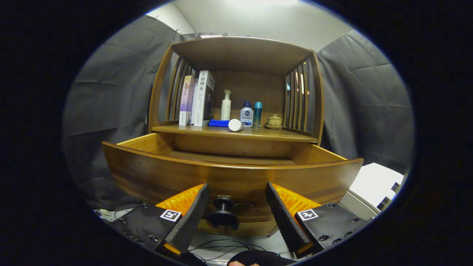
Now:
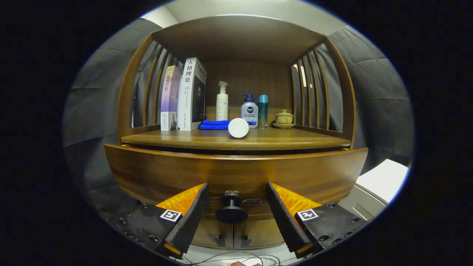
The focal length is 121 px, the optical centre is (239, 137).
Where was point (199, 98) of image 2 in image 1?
[209, 102]
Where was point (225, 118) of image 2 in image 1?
[228, 118]
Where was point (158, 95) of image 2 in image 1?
[177, 98]
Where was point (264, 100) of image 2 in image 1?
[258, 106]
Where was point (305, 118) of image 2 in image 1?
[292, 121]
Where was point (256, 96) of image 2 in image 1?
[252, 102]
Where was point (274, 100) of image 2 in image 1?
[268, 105]
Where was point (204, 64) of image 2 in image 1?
[213, 74]
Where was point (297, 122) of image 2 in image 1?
[286, 125]
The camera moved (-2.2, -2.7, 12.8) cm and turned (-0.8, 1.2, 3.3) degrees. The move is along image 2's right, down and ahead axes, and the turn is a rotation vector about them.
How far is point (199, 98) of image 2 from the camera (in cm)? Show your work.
Match in image 1: (209, 102)
Lens distortion: too large to triangulate
Estimated depth ≈ 37.9 cm
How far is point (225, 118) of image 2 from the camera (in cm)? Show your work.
Match in image 1: (228, 118)
Lens distortion: small
Without the rotation = (228, 118) rotated by (0.8, -1.2, -3.3) degrees = (224, 117)
Parallax in x = 224 - 225 = -1 px, too small to triangulate
Estimated depth ≈ 41.6 cm
